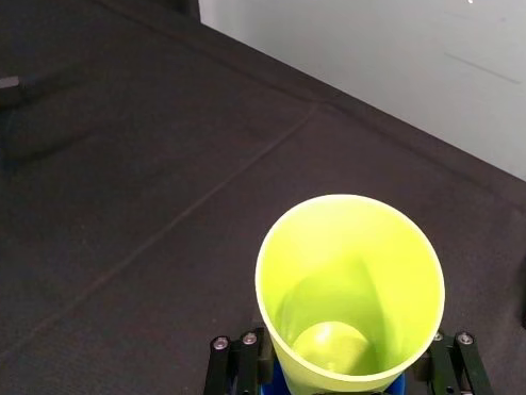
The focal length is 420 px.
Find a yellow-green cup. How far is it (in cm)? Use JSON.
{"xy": [351, 287], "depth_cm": 17.6}
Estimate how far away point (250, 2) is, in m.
0.900
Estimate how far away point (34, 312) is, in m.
0.285
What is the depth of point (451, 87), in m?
0.699
